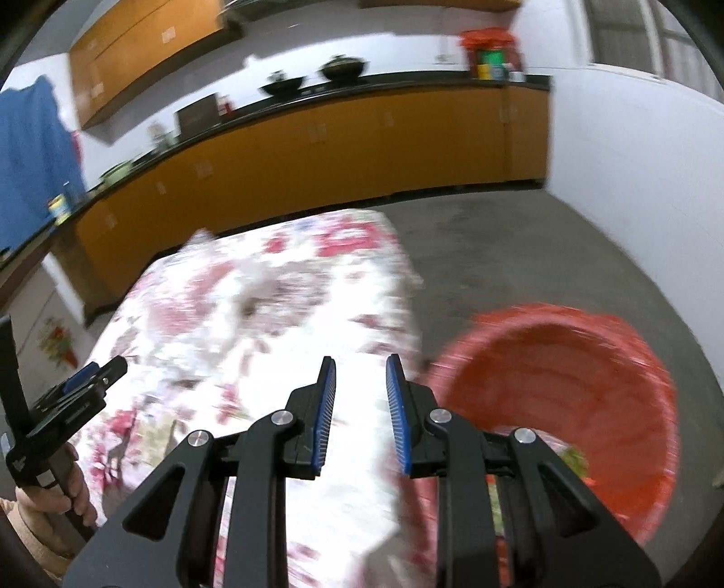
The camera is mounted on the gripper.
Question: Estimate the true distance between pixel (156, 372) and the orange liner @ (583, 407). I need it in centimetres. A rough figure will do.
Answer: 56

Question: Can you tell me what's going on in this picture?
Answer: A gripper's open jaws are in front of a table with a floral cloth in a kitchen, with a lined bin beside it and a hand holding another gripper at the left.

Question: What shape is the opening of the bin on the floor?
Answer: The bin's opening is round.

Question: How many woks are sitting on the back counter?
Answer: There are two woks on the counter.

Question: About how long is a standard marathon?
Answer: About 42 kilometres

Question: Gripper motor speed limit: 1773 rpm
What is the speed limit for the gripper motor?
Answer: The gripper motor's speed limit is 1773 rpm.

